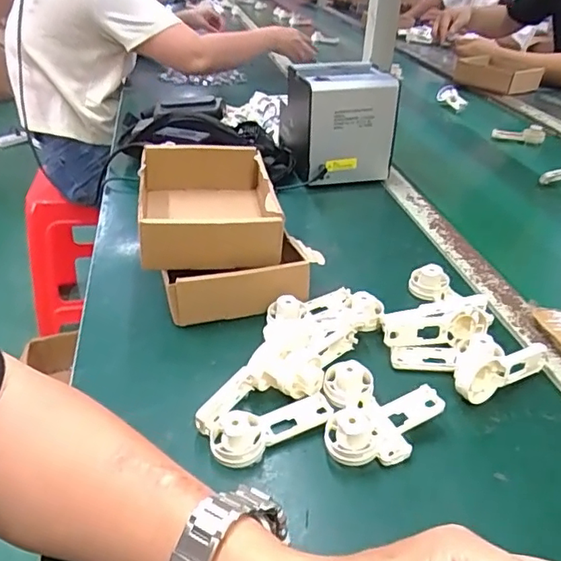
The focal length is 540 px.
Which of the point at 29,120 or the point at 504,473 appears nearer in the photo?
the point at 504,473

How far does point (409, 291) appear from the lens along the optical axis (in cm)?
55.8

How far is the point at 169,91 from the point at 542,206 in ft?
2.865

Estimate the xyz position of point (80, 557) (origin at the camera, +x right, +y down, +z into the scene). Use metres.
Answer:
(-0.112, 0.155, 0.300)

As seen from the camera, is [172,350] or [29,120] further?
[29,120]

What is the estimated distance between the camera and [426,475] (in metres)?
0.380

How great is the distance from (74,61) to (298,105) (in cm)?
63.6

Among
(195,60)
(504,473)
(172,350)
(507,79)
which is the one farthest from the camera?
(507,79)

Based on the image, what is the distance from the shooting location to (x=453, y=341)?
491 millimetres

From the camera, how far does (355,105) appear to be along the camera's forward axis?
28.35 inches

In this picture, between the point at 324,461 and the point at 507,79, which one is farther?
the point at 507,79

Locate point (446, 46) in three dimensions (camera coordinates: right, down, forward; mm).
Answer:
(567, -801, 1838)

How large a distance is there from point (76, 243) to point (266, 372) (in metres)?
1.420

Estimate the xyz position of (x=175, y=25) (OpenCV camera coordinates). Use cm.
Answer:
(-21.4, -52.2, 109.9)

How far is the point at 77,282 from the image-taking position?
1736 mm

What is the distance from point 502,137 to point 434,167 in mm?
186

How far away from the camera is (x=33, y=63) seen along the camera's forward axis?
3.755ft

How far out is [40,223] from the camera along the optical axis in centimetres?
136.4

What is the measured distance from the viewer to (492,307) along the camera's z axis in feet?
1.733

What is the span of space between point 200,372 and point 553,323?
33.5 centimetres

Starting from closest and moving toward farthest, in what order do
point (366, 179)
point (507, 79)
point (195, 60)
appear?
point (366, 179) < point (195, 60) < point (507, 79)

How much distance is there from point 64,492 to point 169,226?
239 millimetres

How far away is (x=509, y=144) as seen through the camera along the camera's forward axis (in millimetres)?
1072
